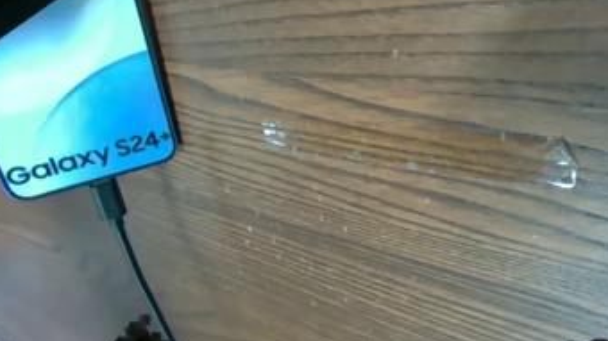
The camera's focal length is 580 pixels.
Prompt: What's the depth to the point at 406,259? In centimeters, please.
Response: Around 23.2 centimeters.

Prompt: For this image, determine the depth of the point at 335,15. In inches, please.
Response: Around 7.7 inches.

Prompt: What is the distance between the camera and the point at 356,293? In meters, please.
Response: Around 0.265 meters.

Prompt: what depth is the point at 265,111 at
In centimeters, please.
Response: Around 24.5 centimeters.

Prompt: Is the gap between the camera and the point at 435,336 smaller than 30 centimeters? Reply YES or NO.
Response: YES.

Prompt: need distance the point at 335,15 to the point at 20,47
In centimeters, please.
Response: Around 14.1 centimeters.

